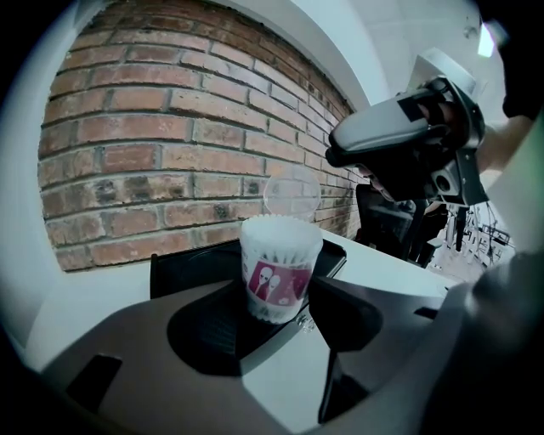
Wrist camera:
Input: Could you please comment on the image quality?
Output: The image is somewhat soft, with strong wide-angle distortion and dark corners.
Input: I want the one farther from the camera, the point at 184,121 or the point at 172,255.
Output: The point at 184,121.
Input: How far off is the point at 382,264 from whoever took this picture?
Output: It's about 277 mm away.
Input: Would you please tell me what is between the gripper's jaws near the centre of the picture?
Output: A white ribbed cup with a pinkish label
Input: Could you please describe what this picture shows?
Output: A gripper's jaws are around a white ribbed cup with a pinkish label above a white table, with a brick wall behind and another handheld gripper-like device on the right.
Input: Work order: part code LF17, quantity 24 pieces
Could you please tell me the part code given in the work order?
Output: LF17
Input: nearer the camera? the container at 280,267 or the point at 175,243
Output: The nearer one is the container at 280,267.
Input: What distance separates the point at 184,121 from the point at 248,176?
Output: Straight line: 188 mm.
